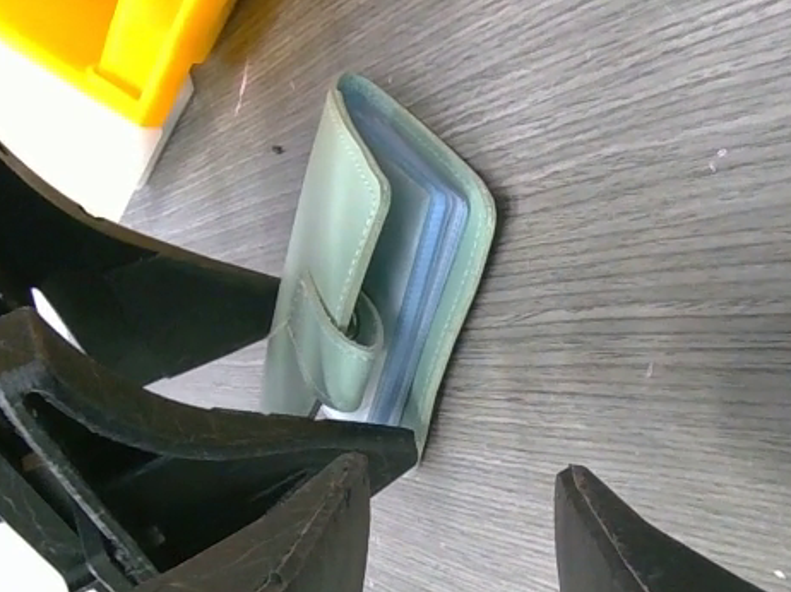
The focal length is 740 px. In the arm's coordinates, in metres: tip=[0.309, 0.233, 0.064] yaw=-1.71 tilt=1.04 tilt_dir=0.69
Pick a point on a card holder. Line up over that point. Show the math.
Card holder: at (356, 337)
Where the gripper would land: (622, 432)
Error right in the picture ≈ -0.077 m
Error up in the picture ≈ 0.014 m
Picture right, in the arm's axes = (cos(yaw), sin(yaw)) = (cos(-1.71), sin(-1.71)) = (-0.139, -0.990)
Picture up, in the arm's axes = (-sin(yaw), cos(yaw)) = (0.990, -0.139)
Move = error right × picture right + error up × picture up = -0.077 × (-0.139, -0.990) + 0.014 × (0.990, -0.139) = (0.025, 0.074) m
Target = tip + move = (0.309, 0.233) + (0.025, 0.074) = (0.334, 0.307) m
Length of the move = √(0.025² + 0.074²) = 0.078 m
Lined up before moving (within 0.02 m)? 0.078 ≥ 0.02, so no
